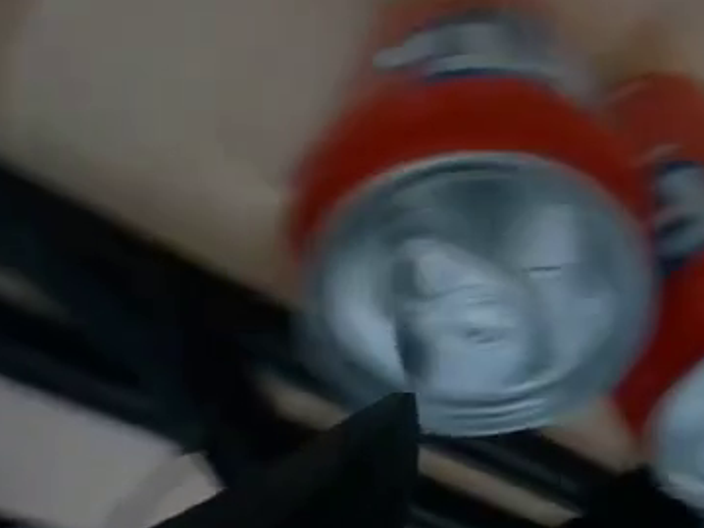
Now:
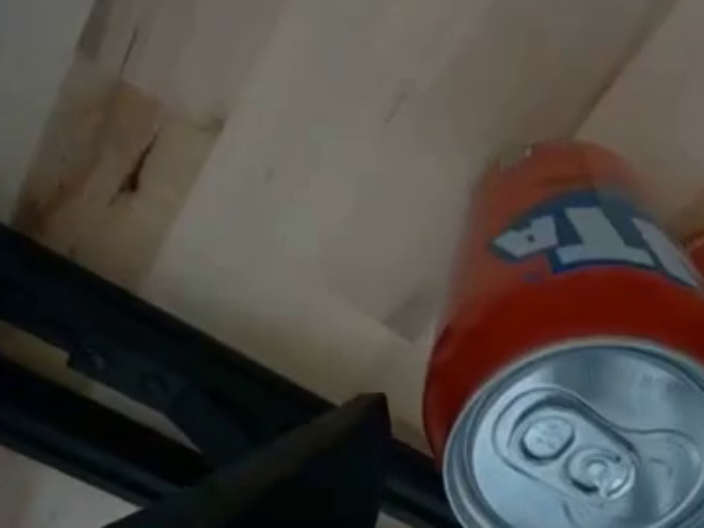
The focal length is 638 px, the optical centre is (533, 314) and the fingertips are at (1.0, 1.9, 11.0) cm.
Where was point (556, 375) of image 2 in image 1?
[436, 205]
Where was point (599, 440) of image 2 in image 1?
[480, 280]
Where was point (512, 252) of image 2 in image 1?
[390, 63]
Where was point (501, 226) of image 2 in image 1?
[385, 45]
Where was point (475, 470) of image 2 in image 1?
[344, 313]
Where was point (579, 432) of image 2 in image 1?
[458, 271]
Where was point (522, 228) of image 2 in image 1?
[405, 42]
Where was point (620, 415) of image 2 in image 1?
[507, 252]
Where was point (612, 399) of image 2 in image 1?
[500, 234]
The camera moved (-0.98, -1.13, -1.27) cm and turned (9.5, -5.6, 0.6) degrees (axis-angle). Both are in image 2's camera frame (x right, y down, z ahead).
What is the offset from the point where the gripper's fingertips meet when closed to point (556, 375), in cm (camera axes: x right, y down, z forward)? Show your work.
Same point in image 1: (436, 205)
Lens distortion: small
Without the rotation = (436, 205) rotated by (-9.5, 5.6, -0.6) degrees = (500, 313)
Shift in y = 313 − 375 = -62 px
Pixels from centre = 313 − 314 = -1 px
Depth = (focal length × move down − pixels from centre × move ahead) / shift = (638 × (-1.13) − (-1) × (-1.27)) / (-62) = (-720.94 − 1.27) / (-62) = -722.21 / (-62) = 11.6 cm
Right of the camera = (x − centre x) × depth / focal length = (556 − 533) × 11.6 / 638 = 0.4 cm
Down from the camera = (y − centre y) × depth / focal length = (375 − 314) × 11.6 / 638 = 1.1 cm
Offset = (right, down, depth) − fingertips = (0.4, 1.1, 11.6) − (1.0, 1.9, 11.0) = (-0.6, -0.8, 0.6) cm
Is that point where the fingertips would close? maybe
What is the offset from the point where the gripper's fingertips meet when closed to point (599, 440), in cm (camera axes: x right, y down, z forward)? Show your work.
Same point in image 1: (480, 280)
Lens distortion: small
Without the rotation = (480, 280) rotated by (-9.5, 5.6, -0.6) degrees = (543, 386)
Shift in x = 543 − 599 = -56 px
Pixels from centre = 543 − 533 = 10 px
Depth = (focal length × move right − pixels from centre × move ahead) / shift = (638 × (-0.98) − 10 × (-1.27)) / (-56) = (-625.24 − (-12.7)) / (-56) = -612.54 / (-56) = 10.9 cm
Right of the camera = (x − centre x) × depth / focal length = (599 − 533) × 10.9 / 638 = 1.1 cm
Down from the camera = (y − centre y) × depth / focal length = (440 − 314) × 10.9 / 638 = 2.2 cm
Offset = (right, down, depth) − fingertips = (1.1, 2.2, 10.9) − (1.0, 1.9, 11.0) = (0.1, 0.3, -0.1) cm
Is that point where the fingertips would close? yes
